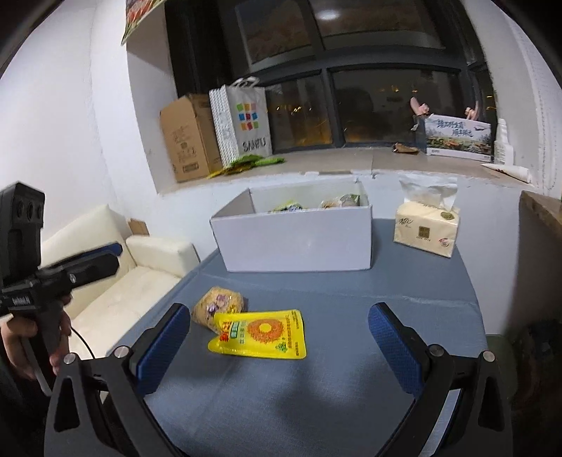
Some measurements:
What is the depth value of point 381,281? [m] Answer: about 0.322 m
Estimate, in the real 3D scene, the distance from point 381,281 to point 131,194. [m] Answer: about 1.261 m
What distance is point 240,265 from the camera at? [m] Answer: about 0.423 m
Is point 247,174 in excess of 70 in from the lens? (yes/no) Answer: no
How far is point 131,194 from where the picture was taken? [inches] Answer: about 39.8 in
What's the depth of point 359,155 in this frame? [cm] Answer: about 68.2 cm
